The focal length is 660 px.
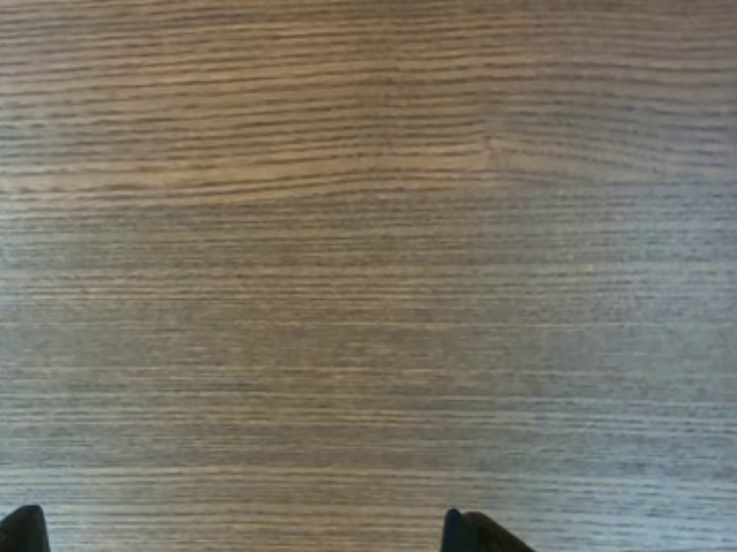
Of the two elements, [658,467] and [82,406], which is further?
[658,467]

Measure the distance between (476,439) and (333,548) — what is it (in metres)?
0.058

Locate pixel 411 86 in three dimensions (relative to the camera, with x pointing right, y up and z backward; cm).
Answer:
(1.2, 5.6, -20.0)

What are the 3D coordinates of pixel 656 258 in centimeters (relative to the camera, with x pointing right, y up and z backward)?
(8.5, 0.5, -21.5)

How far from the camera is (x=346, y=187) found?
0.657 ft

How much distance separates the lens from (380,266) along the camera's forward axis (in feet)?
0.669

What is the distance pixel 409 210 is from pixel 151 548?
0.447ft

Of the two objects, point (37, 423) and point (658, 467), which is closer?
point (37, 423)

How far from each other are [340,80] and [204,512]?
14.1 centimetres

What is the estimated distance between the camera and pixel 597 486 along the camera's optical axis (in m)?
0.221

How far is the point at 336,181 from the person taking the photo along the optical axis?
7.86 inches

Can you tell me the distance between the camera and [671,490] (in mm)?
224

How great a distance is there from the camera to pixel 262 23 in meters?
0.192

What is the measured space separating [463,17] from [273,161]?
2.71 inches

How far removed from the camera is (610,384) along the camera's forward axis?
0.713ft

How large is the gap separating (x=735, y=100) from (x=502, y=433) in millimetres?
119

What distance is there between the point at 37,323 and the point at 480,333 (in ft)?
0.451

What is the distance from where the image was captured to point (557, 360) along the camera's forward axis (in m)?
0.214

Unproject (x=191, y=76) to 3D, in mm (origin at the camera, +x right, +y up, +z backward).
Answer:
(-52, 59, -191)

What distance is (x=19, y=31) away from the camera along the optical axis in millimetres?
182

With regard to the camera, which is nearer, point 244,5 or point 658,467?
point 244,5
